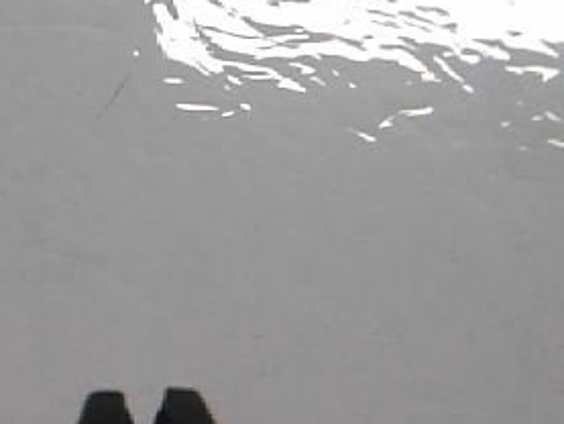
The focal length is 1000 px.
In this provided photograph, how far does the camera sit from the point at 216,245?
0.906ft

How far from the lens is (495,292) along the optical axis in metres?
0.286

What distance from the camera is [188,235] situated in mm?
275

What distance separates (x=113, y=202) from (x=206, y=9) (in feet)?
0.218

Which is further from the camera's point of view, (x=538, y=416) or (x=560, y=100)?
(x=560, y=100)

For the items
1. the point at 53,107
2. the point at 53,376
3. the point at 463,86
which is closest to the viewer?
the point at 53,376

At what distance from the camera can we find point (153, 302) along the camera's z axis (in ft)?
0.881

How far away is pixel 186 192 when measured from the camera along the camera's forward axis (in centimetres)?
27.9

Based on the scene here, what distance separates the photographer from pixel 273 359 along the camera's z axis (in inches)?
10.63

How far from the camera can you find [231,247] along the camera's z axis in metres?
0.277

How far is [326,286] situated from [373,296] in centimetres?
1.3

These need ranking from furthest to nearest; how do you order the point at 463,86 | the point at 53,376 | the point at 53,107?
the point at 463,86 → the point at 53,107 → the point at 53,376

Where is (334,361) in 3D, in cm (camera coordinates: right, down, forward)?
(1.4, 4.0, 27.3)

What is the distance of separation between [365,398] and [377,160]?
67mm

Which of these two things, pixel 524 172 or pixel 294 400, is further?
pixel 524 172

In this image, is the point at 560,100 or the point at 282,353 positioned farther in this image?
the point at 560,100

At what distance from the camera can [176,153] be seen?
0.282 meters

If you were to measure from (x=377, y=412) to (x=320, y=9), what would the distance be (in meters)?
0.118

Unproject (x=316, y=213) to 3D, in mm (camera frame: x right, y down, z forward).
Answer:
(9, 0, 284)

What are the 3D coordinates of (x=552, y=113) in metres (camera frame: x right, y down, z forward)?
(0.077, -0.029, 0.305)

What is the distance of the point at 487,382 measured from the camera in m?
0.278

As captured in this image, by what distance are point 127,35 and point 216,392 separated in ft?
0.346

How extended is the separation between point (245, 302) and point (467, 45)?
0.339ft
